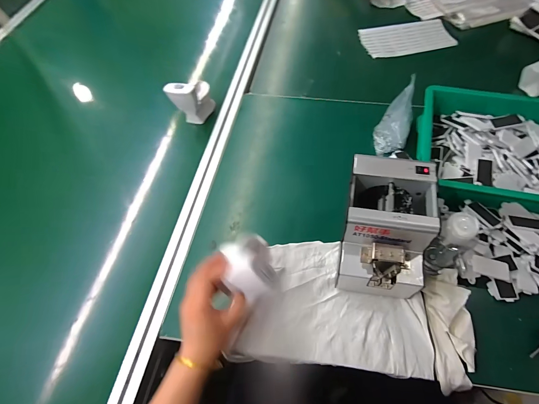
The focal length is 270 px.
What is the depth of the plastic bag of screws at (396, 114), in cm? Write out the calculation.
Opposite edges: (412, 74), (388, 156)
Actual size ≈ 18.5 cm
Apparent size = √((412 − 388)² + (156 − 74)²) = 85 px
Distance = focal length × actual size / apparent size = 270 × 18.5 / 85 = 58.8 cm
